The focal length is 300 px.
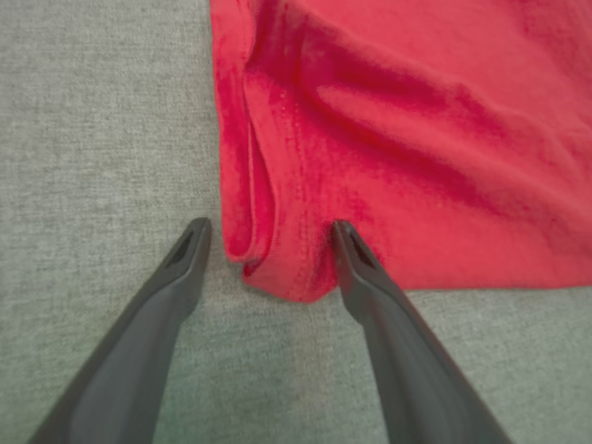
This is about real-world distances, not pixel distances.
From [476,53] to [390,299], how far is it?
161mm

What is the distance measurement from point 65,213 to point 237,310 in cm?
6.1

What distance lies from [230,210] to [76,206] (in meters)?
0.05

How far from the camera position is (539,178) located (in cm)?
13.8

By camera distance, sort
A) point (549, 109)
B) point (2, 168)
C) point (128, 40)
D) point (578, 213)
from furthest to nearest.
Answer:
point (549, 109) > point (578, 213) > point (128, 40) > point (2, 168)

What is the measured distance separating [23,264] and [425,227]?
5.30 inches

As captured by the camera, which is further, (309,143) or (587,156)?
(587,156)

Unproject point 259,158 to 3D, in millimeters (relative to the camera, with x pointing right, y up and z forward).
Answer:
(-13, 23, 106)

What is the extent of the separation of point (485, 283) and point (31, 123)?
172 mm

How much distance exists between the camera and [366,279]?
8.2 centimetres

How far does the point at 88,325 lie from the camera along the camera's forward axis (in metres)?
0.08

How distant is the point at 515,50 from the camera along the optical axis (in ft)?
0.58

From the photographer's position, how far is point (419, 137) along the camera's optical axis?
12.2 centimetres

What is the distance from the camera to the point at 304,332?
0.320 feet

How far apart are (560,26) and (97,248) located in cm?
28.2

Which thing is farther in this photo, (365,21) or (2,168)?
(365,21)

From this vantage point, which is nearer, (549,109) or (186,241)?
(186,241)

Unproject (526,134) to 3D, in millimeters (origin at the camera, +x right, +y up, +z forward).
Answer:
(103, 39, 142)

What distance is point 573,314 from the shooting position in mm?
135

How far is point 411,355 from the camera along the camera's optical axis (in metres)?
0.07

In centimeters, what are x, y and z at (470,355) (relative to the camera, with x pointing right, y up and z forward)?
(6.2, -4.8, 11.5)

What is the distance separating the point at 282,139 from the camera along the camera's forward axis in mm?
112

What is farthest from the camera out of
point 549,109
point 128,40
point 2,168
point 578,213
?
point 549,109
